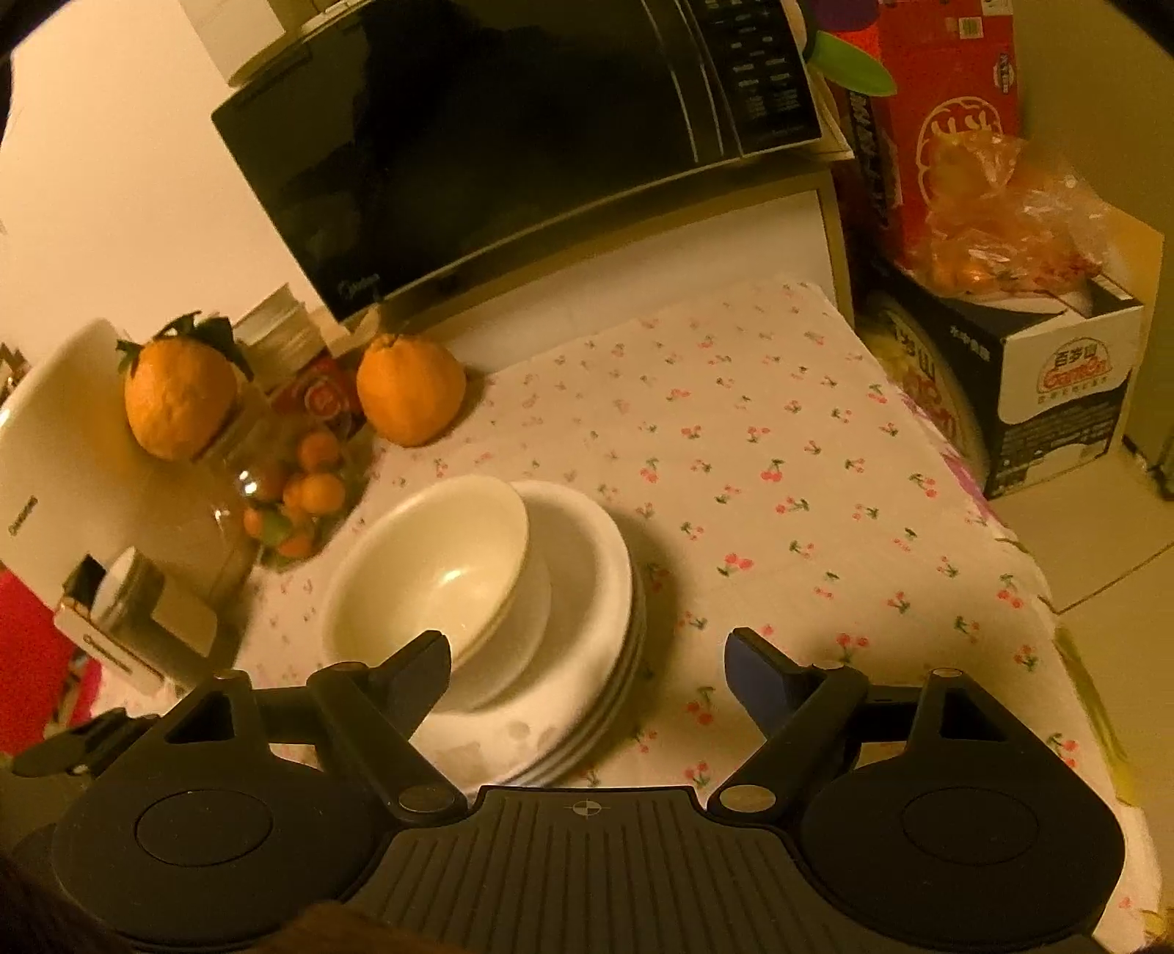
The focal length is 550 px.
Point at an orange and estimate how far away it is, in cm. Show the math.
Pixel: (409, 382)
Opposite edges: (386, 439), (429, 340)
Apparent size = √((429 − 386)² + (439 − 340)²) = 108 px
Real size ≈ 9.1 cm
Distance from the camera = focal length × real size ÷ apparent size = 550 × 9.1 ÷ 108 = 46.3 cm
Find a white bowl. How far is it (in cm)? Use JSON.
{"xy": [450, 561], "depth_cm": 28.0}
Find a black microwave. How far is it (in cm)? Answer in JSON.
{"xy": [413, 137], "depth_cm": 32.7}
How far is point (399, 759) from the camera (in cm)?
6.5
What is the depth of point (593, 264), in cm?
45.8
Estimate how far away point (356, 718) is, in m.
0.07
